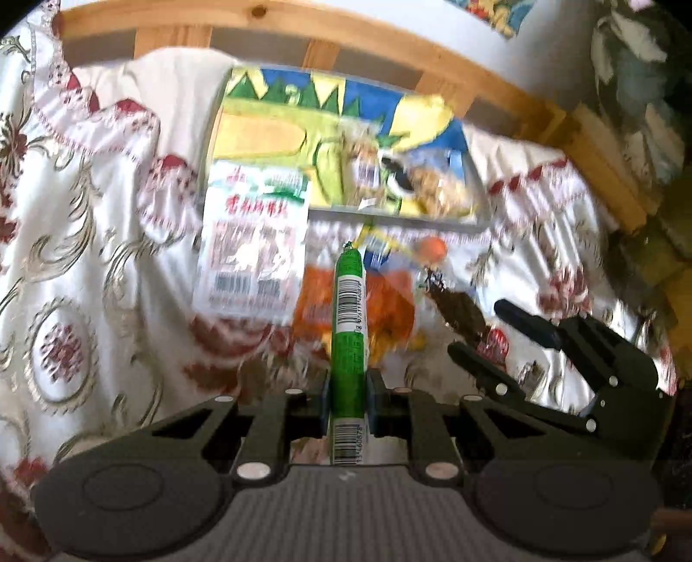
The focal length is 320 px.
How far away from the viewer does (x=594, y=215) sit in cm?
39.4

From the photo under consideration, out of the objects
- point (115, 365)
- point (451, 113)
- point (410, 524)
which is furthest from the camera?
point (451, 113)

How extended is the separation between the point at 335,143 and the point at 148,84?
26.1 cm

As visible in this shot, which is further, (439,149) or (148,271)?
(439,149)

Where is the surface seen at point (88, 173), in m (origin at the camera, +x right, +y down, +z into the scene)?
(-0.235, -0.115, 0.201)

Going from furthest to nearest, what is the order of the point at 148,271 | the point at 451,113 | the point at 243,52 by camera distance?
the point at 451,113, the point at 243,52, the point at 148,271

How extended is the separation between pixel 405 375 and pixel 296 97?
387 mm

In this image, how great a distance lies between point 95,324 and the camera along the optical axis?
18.6 centimetres

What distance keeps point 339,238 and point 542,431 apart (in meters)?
0.290

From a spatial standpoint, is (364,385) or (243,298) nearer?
(364,385)

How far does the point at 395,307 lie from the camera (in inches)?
10.42

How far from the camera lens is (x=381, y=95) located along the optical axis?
0.420m

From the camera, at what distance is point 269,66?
14.17 inches

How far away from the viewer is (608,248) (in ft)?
1.248

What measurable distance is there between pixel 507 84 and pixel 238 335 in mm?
591

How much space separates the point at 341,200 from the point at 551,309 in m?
0.286

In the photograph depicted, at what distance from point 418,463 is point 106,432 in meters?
0.206

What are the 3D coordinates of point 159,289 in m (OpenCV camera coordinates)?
(-0.156, -0.009, 0.232)

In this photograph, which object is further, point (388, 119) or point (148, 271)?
point (388, 119)

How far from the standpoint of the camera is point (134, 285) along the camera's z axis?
8.36 inches

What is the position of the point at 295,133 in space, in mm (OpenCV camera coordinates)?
(-68, -213, 366)

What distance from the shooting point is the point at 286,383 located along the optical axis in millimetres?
238

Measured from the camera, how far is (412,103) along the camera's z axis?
1.423 ft
